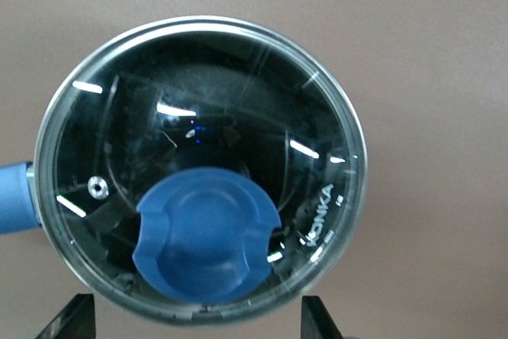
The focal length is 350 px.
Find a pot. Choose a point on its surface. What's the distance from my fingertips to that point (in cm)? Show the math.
Where the fingertips would meet: at (199, 301), depth ≈ 16.4 cm
Pot: at (199, 170), depth ≈ 14.1 cm
Ahead = object depth − fingertip depth = 14.1 − 16.4 = -2.3 cm
Right of the fingertips ≈ 0.1 cm
Down from the fingertips ≈ -6.2 cm
Straight-line distance = √(ahead² + right² + down²) = √((-2.3)² + 0.1² + (-6.2)²) = 6.6 cm
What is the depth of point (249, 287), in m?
0.149
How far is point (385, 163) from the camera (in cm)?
28.0
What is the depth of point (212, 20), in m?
0.158
